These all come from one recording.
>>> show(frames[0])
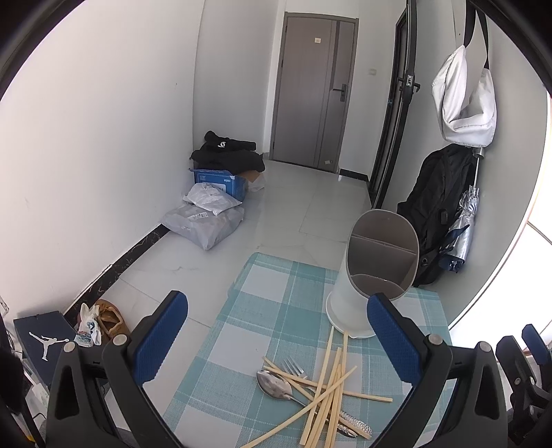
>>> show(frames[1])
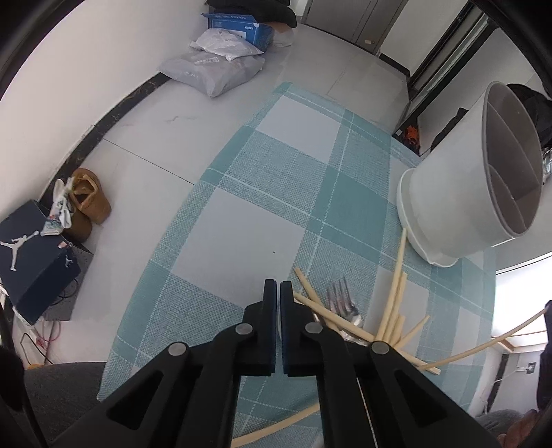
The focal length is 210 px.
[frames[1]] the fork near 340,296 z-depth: 5.9 inches
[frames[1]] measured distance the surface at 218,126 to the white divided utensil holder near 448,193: 29.9 inches
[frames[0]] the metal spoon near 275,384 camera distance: 9.0 inches
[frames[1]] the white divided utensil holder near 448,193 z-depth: 4.8 inches
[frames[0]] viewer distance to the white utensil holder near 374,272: 11.5 inches
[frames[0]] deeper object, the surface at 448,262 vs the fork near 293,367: the surface at 448,262
